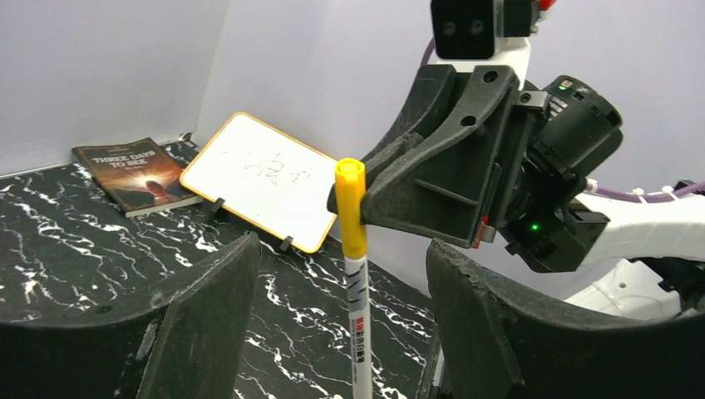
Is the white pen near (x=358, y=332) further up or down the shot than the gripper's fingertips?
down
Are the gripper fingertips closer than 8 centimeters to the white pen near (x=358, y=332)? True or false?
true
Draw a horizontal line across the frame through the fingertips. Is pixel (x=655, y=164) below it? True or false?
false
